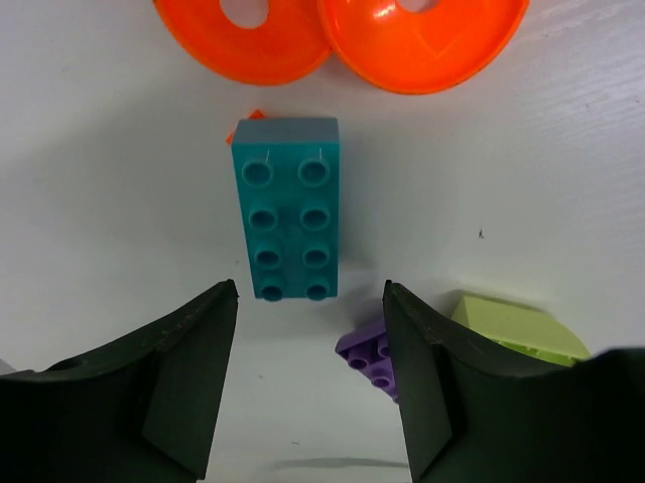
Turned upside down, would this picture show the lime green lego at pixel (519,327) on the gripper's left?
yes
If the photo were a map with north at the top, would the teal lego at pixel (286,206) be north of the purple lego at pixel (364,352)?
yes
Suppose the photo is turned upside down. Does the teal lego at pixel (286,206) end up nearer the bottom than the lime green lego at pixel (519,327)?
yes
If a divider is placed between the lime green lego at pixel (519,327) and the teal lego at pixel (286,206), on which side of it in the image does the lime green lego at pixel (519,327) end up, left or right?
right
